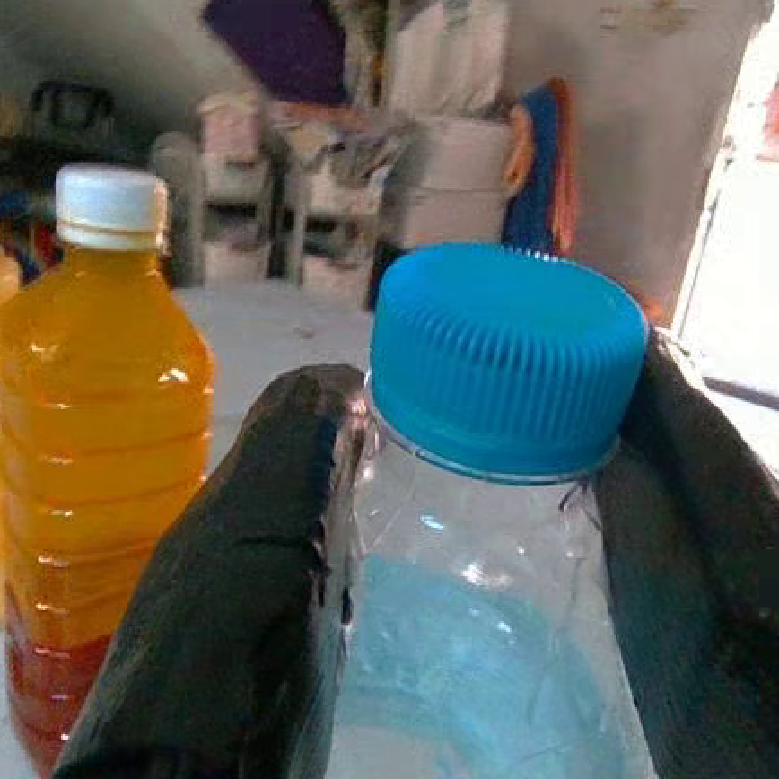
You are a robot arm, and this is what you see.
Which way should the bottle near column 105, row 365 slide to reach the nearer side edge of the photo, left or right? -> left
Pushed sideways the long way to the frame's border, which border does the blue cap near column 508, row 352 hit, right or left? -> left
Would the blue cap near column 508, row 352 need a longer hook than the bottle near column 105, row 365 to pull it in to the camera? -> no
